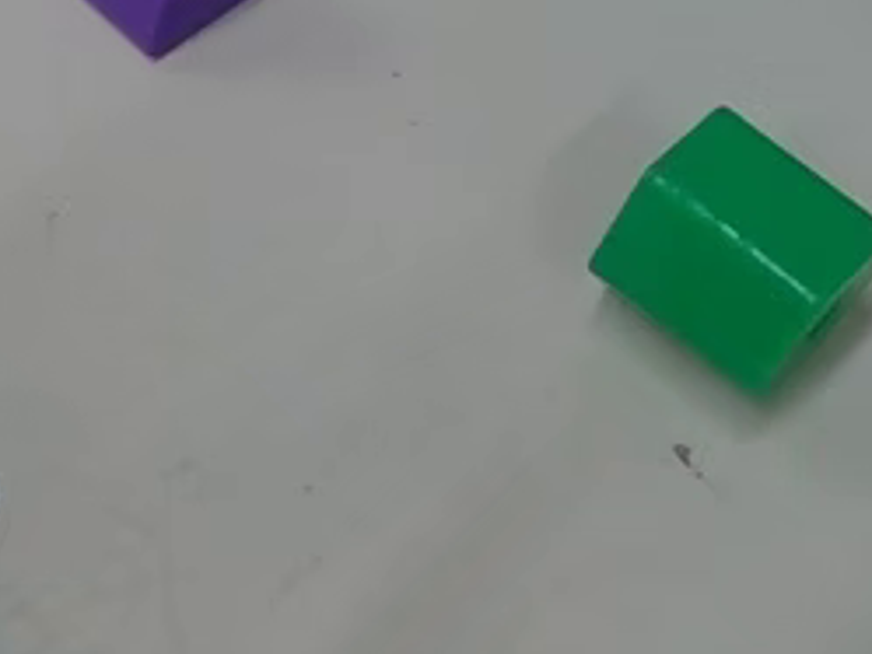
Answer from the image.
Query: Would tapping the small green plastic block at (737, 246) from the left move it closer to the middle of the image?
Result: no
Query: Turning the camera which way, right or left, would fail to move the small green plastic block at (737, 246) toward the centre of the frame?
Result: left
